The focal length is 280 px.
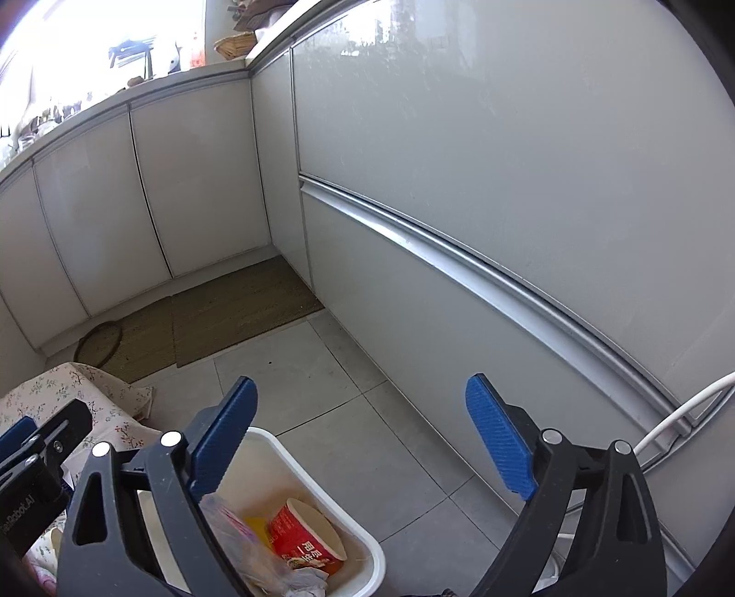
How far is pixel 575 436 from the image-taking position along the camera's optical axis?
0.628 feet

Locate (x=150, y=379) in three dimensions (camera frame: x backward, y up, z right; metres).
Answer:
(-0.609, -0.211, -0.593)

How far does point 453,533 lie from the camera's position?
355 millimetres

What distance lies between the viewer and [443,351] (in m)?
0.35

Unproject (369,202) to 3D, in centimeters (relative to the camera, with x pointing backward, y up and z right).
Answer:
(-37.6, 14.0, 1.1)

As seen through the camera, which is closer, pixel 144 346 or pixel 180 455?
pixel 180 455

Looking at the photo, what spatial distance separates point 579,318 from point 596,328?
1.6 centimetres

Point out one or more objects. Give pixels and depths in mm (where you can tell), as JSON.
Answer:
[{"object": "bottle", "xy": [232, 528]}, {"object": "bin", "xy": [375, 554]}, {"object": "red cup", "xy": [306, 540], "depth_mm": 291}, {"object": "white cable", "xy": [680, 413]}]

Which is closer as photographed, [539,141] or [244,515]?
[539,141]

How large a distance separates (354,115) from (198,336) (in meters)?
0.73

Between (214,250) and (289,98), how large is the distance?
611 millimetres

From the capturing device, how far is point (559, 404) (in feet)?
0.67

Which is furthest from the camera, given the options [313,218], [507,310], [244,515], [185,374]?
[185,374]

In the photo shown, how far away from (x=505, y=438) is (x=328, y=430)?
51.9cm

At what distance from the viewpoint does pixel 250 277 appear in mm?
965

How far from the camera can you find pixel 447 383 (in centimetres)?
36.3

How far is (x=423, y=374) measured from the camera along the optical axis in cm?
41.2

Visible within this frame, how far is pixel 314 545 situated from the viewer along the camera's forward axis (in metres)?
0.29
